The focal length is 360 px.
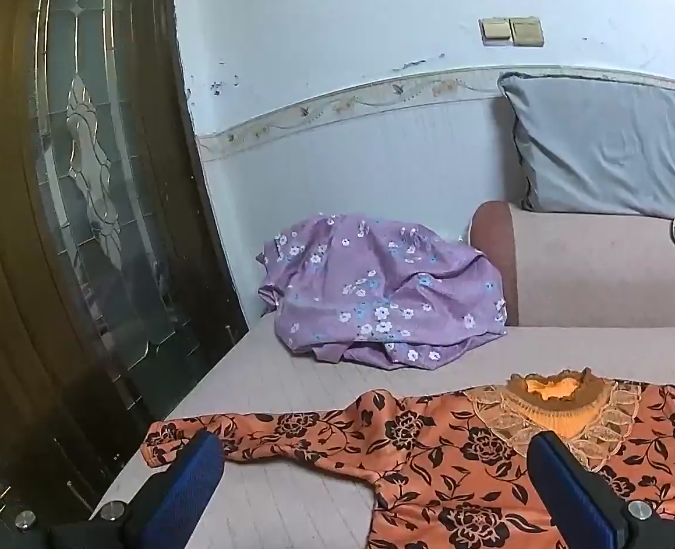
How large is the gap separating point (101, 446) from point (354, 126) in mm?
1157

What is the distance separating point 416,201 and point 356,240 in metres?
0.260

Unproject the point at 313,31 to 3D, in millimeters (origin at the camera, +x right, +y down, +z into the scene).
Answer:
(-97, -776, 945)

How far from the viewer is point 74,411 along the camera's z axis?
69.8 cm

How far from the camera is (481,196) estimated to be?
0.935 metres

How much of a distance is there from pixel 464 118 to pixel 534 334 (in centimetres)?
61.1

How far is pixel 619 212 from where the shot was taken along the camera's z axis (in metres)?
0.665

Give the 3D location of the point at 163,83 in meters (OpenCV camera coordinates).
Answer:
(-0.597, -0.669, 0.994)

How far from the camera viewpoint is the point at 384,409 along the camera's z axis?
47.3cm

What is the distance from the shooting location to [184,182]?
1.104 metres

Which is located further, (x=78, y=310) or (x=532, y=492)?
(x=78, y=310)

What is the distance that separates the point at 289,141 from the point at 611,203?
3.110 ft

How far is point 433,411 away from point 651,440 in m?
0.335

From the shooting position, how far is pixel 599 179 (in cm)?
67.4

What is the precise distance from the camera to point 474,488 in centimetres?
34.1

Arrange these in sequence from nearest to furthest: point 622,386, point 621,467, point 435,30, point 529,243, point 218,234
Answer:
point 621,467 < point 622,386 < point 529,243 < point 435,30 < point 218,234

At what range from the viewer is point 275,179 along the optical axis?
1178 mm

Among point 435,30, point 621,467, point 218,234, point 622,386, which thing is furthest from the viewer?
point 218,234

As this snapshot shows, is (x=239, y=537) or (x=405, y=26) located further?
(x=405, y=26)

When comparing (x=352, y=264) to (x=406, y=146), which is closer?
(x=352, y=264)

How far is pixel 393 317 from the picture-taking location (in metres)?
0.640

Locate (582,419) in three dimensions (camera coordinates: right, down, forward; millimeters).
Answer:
(343, 193, 384)

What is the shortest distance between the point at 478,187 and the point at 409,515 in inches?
33.74
